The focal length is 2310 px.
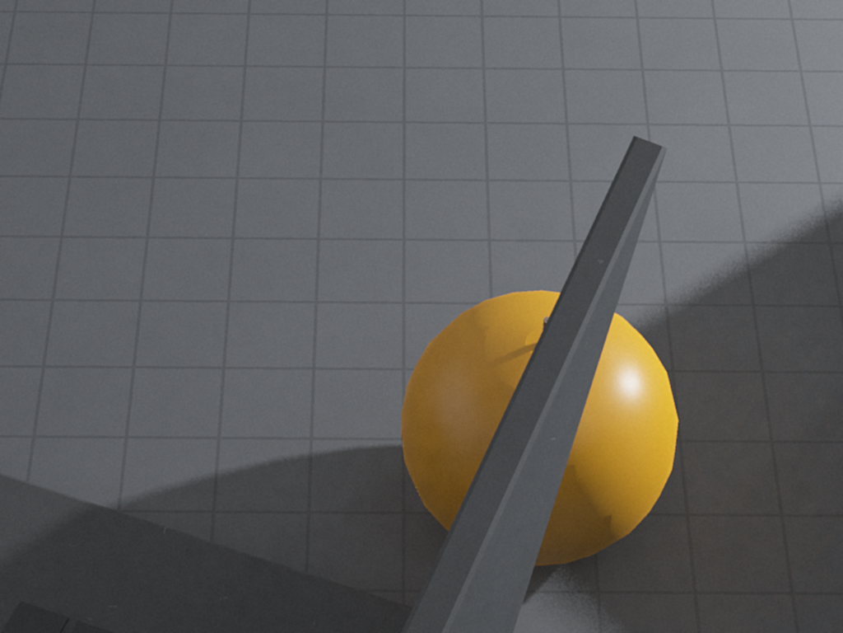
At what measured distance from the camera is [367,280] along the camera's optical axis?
2.607ft

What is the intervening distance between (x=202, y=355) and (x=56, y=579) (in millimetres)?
107

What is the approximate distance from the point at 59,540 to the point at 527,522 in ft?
0.69

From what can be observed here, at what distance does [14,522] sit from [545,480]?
0.728ft

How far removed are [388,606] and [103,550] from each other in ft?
0.29

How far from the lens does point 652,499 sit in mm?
688

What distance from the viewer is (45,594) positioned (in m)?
0.69

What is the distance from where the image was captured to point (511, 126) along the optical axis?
84.7cm

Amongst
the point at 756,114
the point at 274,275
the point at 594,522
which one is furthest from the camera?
the point at 756,114

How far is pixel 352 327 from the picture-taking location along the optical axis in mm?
780

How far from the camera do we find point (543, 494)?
1.856ft

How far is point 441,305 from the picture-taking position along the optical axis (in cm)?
78.7

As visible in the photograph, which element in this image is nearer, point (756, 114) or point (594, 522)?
point (594, 522)

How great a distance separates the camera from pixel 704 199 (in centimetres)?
82.4

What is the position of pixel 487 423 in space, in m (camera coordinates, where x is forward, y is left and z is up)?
(0.665, -0.019, -0.031)

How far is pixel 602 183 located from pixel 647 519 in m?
0.15

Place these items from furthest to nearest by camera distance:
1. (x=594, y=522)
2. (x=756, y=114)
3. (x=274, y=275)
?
(x=756, y=114), (x=274, y=275), (x=594, y=522)

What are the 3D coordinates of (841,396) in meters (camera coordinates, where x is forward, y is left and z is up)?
(0.763, -0.139, -0.026)

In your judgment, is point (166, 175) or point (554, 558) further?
point (166, 175)

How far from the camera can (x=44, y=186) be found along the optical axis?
0.82 metres

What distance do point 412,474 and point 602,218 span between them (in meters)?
0.21

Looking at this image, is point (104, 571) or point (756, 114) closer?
point (104, 571)

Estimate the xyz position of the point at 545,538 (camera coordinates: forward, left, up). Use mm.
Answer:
(675, -36, -65)
